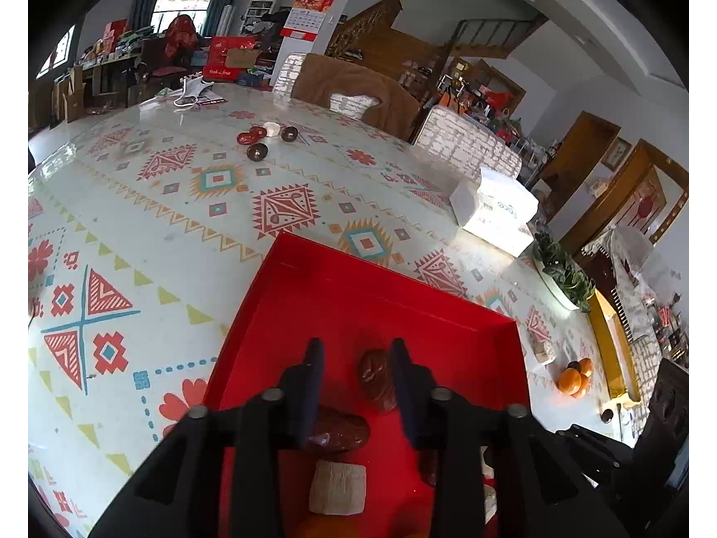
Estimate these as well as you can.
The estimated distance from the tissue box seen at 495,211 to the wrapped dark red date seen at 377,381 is 30.8cm.
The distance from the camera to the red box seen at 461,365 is 20.2cm.
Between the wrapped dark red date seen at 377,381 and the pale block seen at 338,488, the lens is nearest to the pale block.
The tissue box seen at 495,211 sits 32.8cm from the camera.
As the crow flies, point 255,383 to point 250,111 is 49.1cm.
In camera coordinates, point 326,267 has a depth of 19.4cm.
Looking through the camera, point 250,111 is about 38.8cm away.
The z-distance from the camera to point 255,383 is 13.6cm.
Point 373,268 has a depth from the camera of 19.1cm.
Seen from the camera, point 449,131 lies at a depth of 69.0cm.
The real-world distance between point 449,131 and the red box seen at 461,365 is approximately 76.7cm.
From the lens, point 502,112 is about 215.8cm away.
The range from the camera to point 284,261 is 19.5cm.
